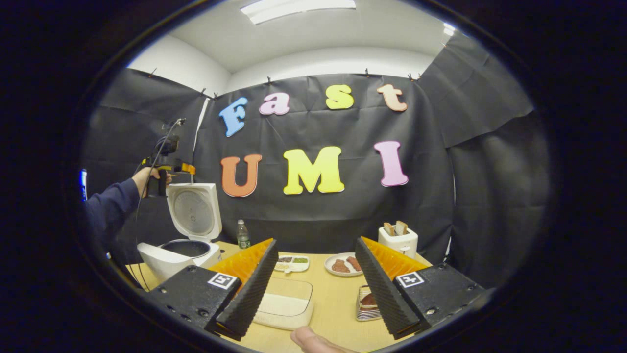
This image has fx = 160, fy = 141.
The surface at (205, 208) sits 44.2 centimeters from the camera.
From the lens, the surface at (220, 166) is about 93.1 centimeters away.
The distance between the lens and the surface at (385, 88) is 97.1 centimeters.
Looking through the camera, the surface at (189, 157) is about 82.0 centimeters away.
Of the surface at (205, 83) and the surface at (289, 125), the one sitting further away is the surface at (205, 83).
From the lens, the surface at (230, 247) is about 73.7 centimeters away.
